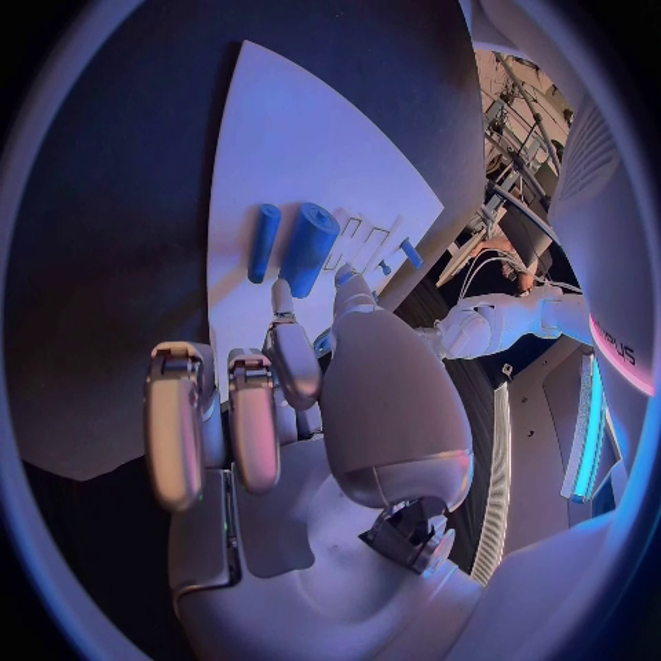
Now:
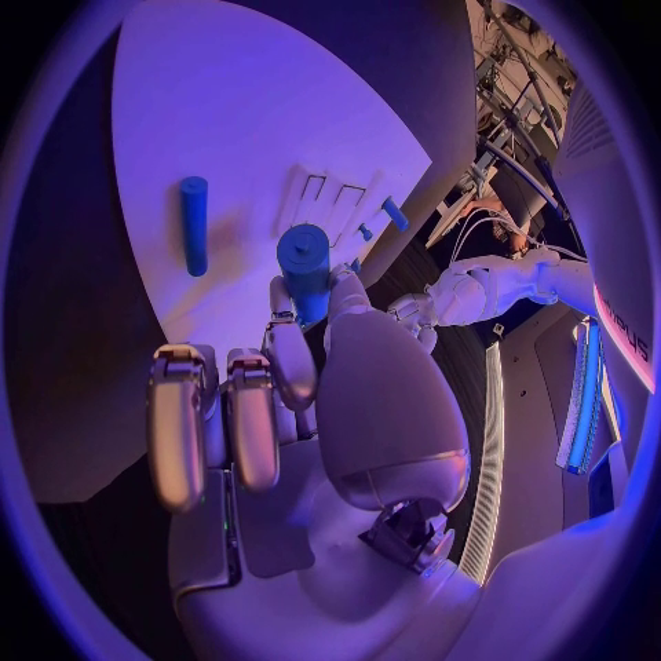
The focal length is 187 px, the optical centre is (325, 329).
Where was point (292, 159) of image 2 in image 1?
[338, 203]
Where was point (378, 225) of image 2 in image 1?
[395, 262]
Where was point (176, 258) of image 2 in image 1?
[240, 265]
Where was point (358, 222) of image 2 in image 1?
[380, 258]
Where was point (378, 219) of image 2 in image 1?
[395, 257]
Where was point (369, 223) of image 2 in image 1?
[388, 260]
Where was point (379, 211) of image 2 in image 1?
[397, 250]
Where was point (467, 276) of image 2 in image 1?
[474, 312]
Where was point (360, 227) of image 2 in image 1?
[380, 263]
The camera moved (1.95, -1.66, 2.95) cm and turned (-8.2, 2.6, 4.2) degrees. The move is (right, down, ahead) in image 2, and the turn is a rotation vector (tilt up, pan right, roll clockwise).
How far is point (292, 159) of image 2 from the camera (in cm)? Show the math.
Match in image 1: (338, 203)
Lens distortion: too large to triangulate
Depth by eye ~ 10.6 cm
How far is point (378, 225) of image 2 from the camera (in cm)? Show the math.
Match in image 1: (395, 262)
Lens distortion: too large to triangulate
Depth by eye ~ 30.2 cm
